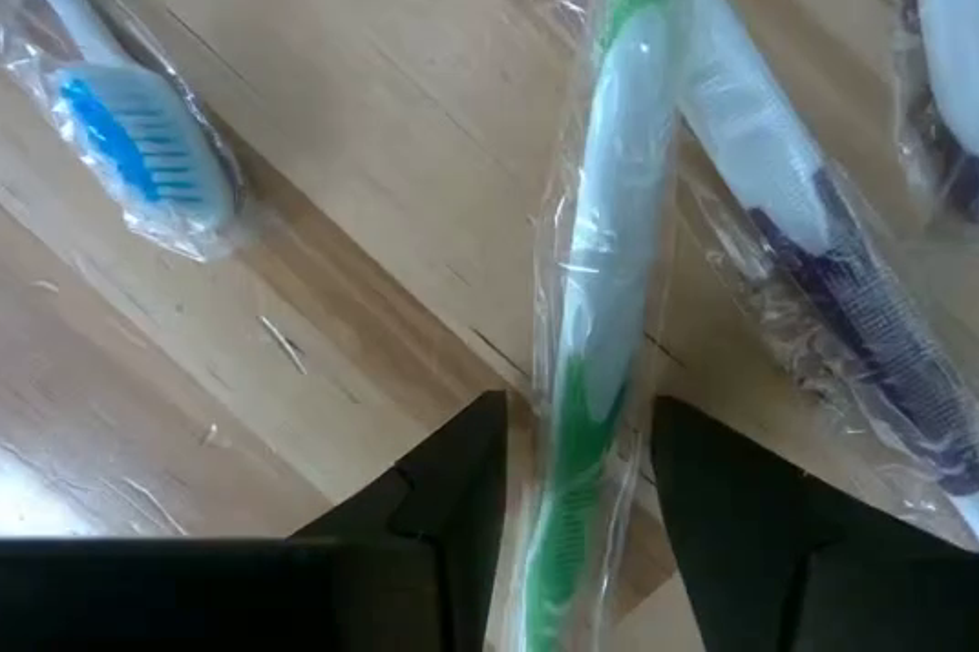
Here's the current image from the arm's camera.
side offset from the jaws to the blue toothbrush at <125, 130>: 7.5 centimeters to the left
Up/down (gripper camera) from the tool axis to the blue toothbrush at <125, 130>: up
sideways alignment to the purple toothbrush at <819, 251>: 3.7 centimeters to the right
